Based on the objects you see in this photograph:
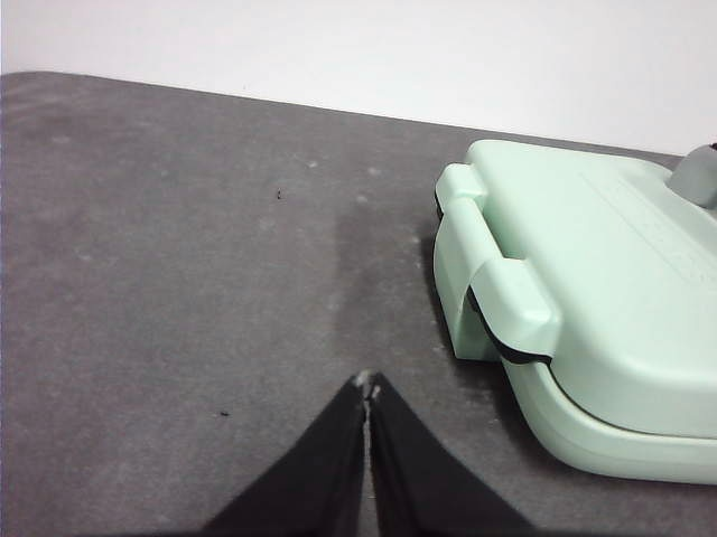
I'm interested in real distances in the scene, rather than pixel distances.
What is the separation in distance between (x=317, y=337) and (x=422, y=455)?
0.23m

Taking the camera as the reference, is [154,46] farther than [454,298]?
Yes

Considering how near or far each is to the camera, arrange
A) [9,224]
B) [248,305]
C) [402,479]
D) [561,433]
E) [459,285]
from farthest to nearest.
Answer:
[9,224]
[248,305]
[459,285]
[561,433]
[402,479]

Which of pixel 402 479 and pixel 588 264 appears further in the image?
pixel 588 264

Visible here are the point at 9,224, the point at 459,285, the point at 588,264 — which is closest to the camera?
the point at 588,264

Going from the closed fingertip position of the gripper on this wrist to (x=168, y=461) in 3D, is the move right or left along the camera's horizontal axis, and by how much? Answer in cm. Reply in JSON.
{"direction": "left", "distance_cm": 8.7}

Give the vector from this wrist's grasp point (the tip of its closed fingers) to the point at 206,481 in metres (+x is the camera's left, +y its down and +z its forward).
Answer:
(0.069, 0.061, 0.095)

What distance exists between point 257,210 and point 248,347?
0.16 meters

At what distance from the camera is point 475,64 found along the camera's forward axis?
66.9 cm

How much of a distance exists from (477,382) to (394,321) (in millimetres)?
65

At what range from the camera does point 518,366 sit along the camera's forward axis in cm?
25.2

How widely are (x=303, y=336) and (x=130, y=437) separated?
106 millimetres

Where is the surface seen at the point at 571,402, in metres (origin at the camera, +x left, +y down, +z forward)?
(-0.086, 0.056, 0.216)

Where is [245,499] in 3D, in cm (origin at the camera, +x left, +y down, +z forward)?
(1.7, 3.3, 7.3)

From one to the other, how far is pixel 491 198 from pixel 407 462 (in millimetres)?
256

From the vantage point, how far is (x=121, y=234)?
0.36 meters

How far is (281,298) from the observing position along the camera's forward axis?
1.082 feet

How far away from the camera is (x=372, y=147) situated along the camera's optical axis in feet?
1.92

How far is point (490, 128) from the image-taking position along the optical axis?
28.28 inches

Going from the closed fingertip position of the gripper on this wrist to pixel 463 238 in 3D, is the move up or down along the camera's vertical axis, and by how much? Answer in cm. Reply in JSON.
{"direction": "up", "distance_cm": 4.7}

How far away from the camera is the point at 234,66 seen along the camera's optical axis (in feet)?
2.13

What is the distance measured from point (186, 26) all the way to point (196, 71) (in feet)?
0.17

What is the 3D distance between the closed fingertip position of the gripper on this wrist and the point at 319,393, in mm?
152

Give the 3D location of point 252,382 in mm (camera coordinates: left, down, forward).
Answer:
(60, 60, 268)

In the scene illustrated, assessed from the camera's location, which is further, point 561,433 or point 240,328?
point 240,328

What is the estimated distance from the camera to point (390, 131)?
0.64 metres

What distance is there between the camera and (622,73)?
68.5 centimetres
